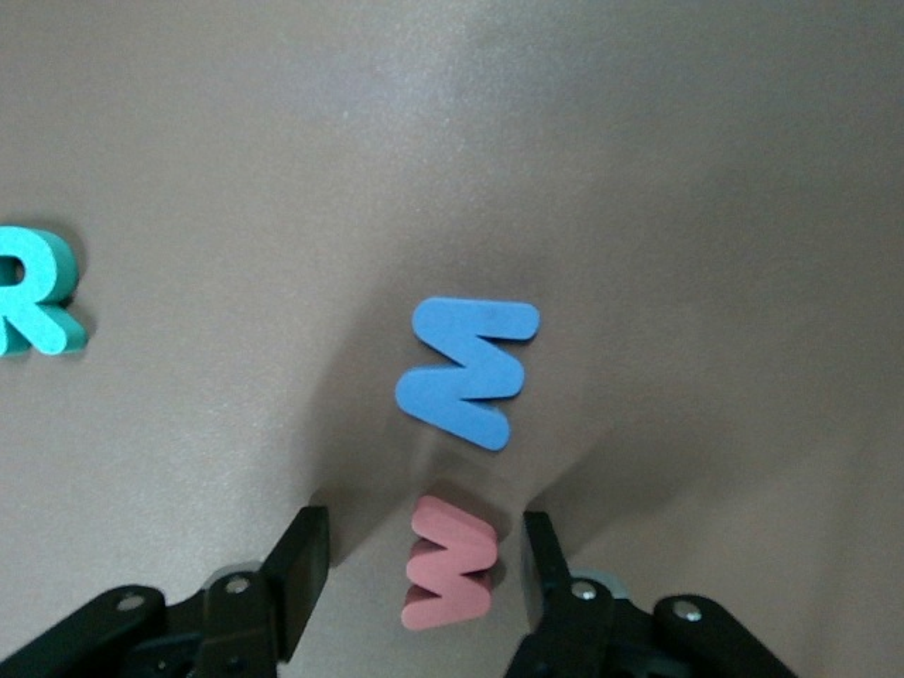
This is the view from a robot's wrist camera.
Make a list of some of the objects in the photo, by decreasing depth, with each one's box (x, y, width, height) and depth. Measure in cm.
1. pink foam letter: [401, 496, 96, 134]; 14.5 cm
2. blue foam letter: [0, 226, 88, 130]; 14.0 cm
3. blue foam letter: [396, 298, 144, 153]; 13.9 cm

